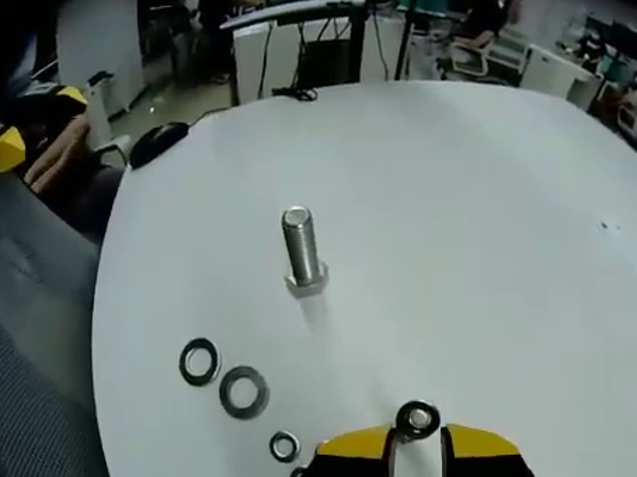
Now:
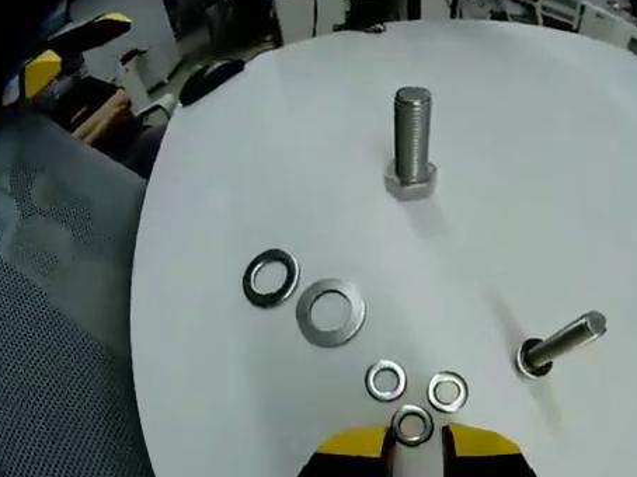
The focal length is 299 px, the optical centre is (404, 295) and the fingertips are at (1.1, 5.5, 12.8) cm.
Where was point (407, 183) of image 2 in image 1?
[302, 284]
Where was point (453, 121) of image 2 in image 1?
[370, 193]
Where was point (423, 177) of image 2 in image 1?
[315, 279]
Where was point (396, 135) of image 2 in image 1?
[288, 248]
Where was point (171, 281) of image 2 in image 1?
[125, 354]
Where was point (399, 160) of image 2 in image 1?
[294, 266]
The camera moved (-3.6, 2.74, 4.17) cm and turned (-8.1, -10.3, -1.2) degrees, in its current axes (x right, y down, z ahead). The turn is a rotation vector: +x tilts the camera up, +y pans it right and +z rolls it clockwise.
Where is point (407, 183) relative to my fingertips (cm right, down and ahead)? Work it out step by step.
Same point in image 1: (302, 284)
Lens distortion: too large to triangulate
Depth by eye: about 17.0 cm
Right of the camera: about 0.2 cm
Down from the camera: about -6.8 cm
Offset = (right, down, depth) - fingertips = (0.2, -6.8, 17.0) - (1.1, 5.5, 12.8) = (-0.9, -12.3, 4.2) cm
Is that point where the fingertips would close? no
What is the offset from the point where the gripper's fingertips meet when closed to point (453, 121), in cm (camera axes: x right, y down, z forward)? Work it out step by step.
Same point in image 1: (370, 193)
Lens distortion: too large to triangulate
Depth by eye: about 21.3 cm
Right of the camera: about 4.0 cm
Down from the camera: about -14.4 cm
Offset = (right, down, depth) - fingertips = (4.0, -14.4, 21.3) - (1.1, 5.5, 12.8) = (2.9, -19.9, 8.5) cm
Is that point where the fingertips would close? no
